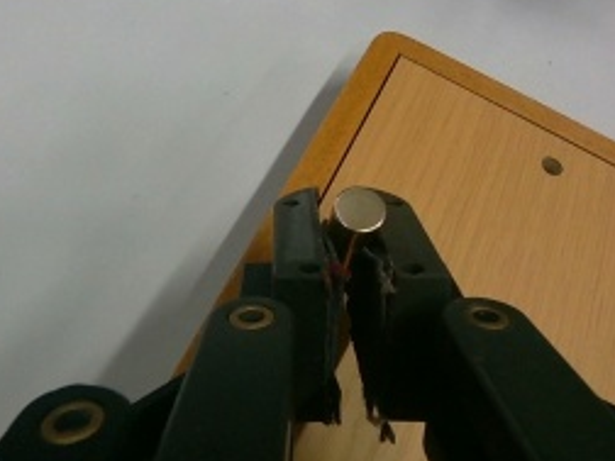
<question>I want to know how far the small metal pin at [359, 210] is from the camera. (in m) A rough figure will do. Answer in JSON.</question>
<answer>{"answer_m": 0.09}</answer>
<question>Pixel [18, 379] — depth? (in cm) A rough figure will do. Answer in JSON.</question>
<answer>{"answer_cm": 11}</answer>
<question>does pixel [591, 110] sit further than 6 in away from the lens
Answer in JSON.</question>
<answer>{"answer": true}</answer>
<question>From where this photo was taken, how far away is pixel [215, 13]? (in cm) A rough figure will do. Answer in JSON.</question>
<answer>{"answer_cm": 17}</answer>
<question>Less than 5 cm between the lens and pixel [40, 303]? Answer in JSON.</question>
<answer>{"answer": false}</answer>
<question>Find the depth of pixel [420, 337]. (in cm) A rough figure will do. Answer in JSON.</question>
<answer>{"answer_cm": 8}</answer>
